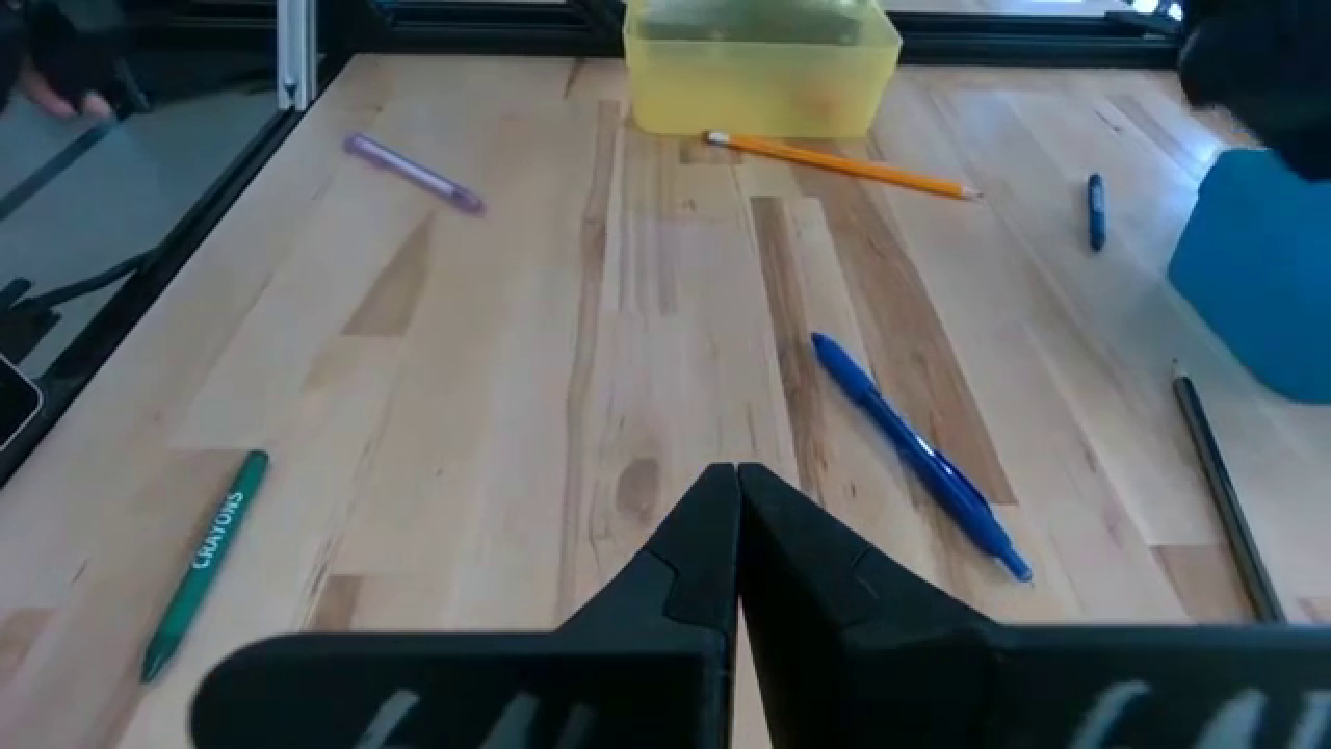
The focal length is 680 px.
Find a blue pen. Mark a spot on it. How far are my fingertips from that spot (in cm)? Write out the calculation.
Where the fingertips would meet: pixel (744, 490), depth ≈ 10.9 cm
Blue pen: pixel (949, 485), depth ≈ 26.7 cm
Forward = object depth - fingertip depth = 26.7 - 10.9 = 15.8 cm
Right of the fingertips ≈ 9.7 cm
Down from the fingertips ≈ 2.5 cm
Total distance = √(forward² + right² + down²) = √(15.8² + 9.7² + 2.5²) = 18.7 cm
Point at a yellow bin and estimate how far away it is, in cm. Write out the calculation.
Pixel: (774, 69)
Edge pixels: (629, 68), (895, 68)
Apparent span = 895 - 629 = 266 px
Actual span ≈ 17.6 cm
Distance = focal length · actual span / apparent span = 680 · 17.6 / 266 = 45.0 cm
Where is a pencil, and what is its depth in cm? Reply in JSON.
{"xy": [843, 165], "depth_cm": 44.5}
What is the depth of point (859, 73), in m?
0.445
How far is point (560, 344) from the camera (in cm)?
32.5
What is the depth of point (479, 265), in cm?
36.6
